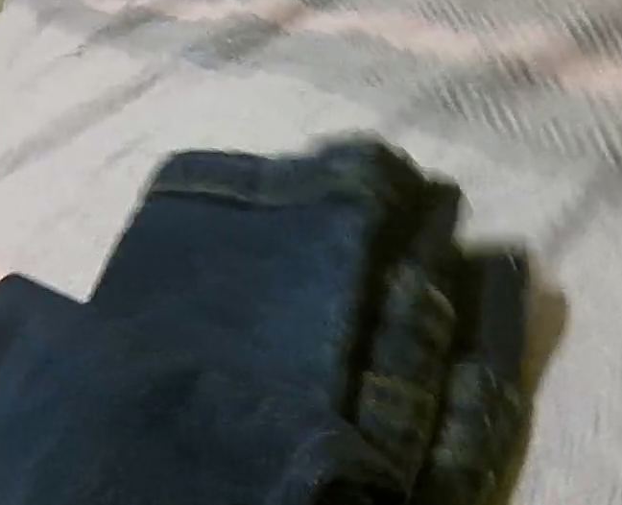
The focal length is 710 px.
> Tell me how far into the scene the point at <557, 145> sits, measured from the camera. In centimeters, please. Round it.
29 centimeters
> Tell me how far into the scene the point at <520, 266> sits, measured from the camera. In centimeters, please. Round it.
25 centimeters
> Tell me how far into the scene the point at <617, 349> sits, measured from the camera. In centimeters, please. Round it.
22 centimeters
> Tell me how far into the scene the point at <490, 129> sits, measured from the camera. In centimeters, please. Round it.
32 centimeters
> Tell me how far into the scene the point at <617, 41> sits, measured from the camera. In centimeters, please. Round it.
31 centimeters
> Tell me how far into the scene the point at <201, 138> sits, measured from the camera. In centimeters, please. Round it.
46 centimeters
